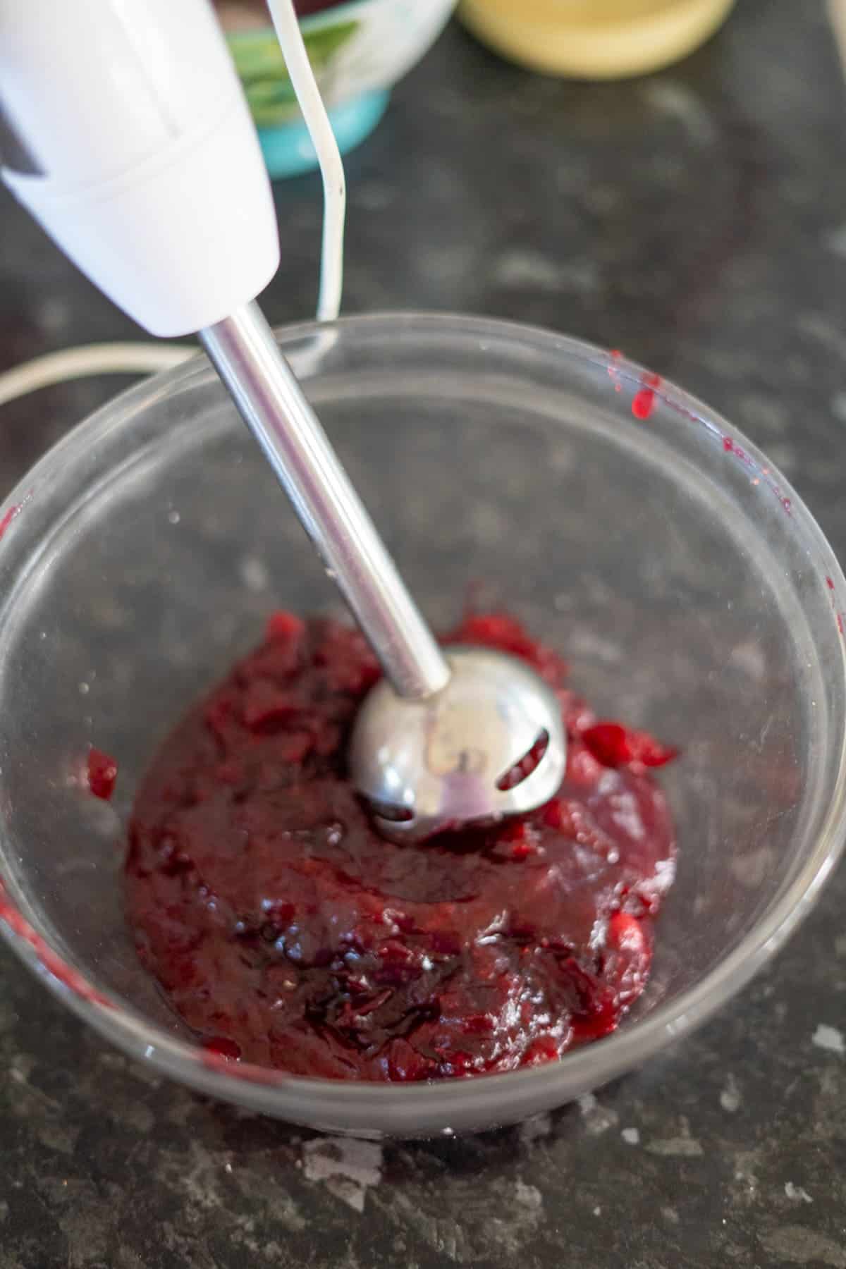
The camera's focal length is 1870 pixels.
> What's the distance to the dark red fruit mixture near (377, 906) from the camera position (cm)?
It's roughly 51.8 cm from the lens.
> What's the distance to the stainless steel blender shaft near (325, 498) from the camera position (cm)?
It's roughly 50.8 cm from the lens.
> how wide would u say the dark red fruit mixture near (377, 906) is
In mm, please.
I'd estimate 150 mm.
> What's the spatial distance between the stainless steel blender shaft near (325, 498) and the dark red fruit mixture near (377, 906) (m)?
Straight line: 0.114 m.
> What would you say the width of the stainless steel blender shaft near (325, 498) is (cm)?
Just about 1.6 cm.
